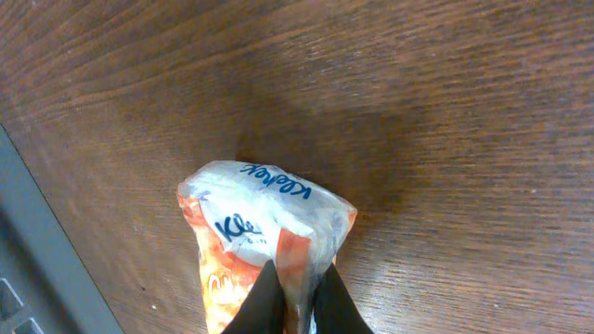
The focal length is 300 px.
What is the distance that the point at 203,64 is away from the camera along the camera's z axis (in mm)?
98

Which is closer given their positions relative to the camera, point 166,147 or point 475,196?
point 475,196

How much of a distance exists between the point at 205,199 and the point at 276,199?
25mm

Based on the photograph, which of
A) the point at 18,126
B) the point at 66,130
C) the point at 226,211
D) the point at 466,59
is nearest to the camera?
the point at 466,59

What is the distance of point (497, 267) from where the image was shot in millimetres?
74

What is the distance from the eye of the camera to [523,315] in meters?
0.075

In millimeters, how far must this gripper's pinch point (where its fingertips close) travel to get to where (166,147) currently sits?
76

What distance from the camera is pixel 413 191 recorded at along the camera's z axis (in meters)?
0.078

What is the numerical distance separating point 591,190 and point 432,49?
0.042 m

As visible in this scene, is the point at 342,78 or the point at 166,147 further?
the point at 166,147

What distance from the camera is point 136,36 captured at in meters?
0.110

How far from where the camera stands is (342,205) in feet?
0.271

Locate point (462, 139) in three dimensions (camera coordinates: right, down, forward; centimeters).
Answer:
(3.8, -0.6, 6.7)

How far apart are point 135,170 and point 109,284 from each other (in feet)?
0.511

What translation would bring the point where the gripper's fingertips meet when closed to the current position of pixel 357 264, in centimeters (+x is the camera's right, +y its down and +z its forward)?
(2.1, -0.3, 0.3)

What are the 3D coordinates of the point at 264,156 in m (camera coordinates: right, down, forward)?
(-0.010, -0.003, 0.101)

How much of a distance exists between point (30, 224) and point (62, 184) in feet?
0.195

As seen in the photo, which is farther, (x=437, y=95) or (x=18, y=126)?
(x=18, y=126)

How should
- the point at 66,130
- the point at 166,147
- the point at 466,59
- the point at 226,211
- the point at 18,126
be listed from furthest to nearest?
the point at 18,126 > the point at 66,130 > the point at 166,147 > the point at 226,211 > the point at 466,59

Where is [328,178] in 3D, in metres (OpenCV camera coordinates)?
(0.010, 0.004, 0.090)

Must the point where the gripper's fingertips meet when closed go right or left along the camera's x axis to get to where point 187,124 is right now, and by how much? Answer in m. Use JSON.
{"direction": "left", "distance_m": 0.041}

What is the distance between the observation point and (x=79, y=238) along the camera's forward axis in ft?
0.789

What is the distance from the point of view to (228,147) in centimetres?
10.8

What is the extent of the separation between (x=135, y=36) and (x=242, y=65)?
5.0 centimetres

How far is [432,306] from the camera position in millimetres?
89

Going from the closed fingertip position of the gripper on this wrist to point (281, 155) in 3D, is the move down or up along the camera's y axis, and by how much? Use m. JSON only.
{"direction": "up", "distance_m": 0.038}

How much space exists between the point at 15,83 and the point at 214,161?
0.180 m
